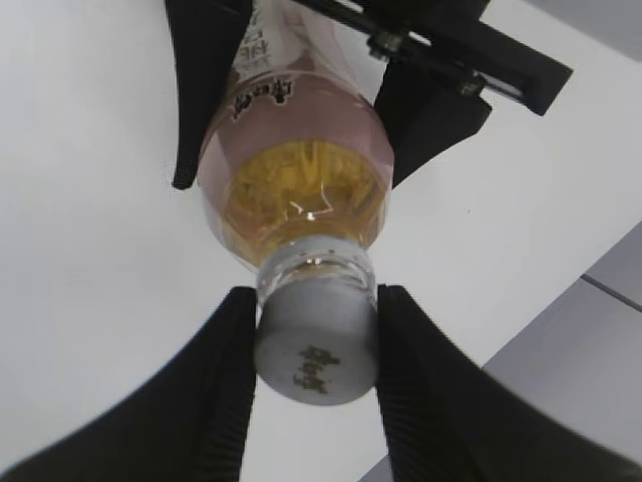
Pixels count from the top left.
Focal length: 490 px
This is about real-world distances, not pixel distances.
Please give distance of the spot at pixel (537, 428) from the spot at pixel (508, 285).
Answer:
~430mm
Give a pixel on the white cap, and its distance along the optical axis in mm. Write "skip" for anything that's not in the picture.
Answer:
(316, 346), 105mm
